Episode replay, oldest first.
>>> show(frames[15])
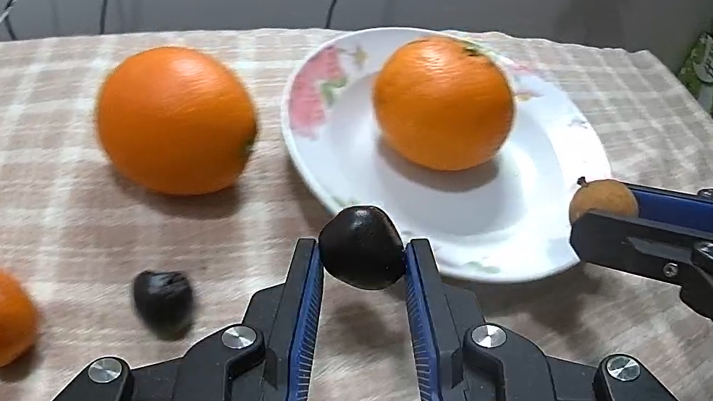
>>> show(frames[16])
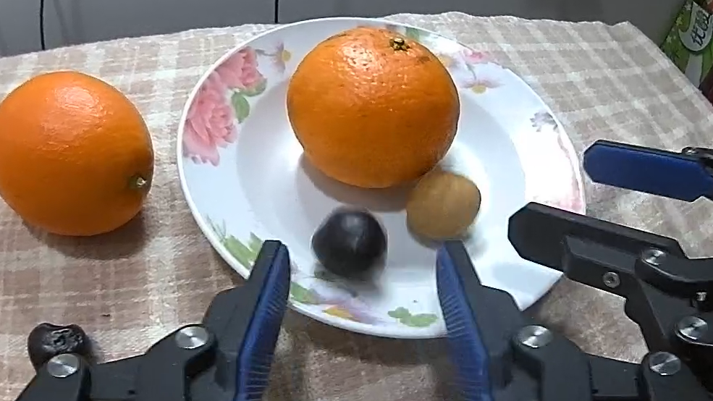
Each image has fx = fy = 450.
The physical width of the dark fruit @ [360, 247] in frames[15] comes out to 2.3cm.
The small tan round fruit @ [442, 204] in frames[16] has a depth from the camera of 16.9cm.
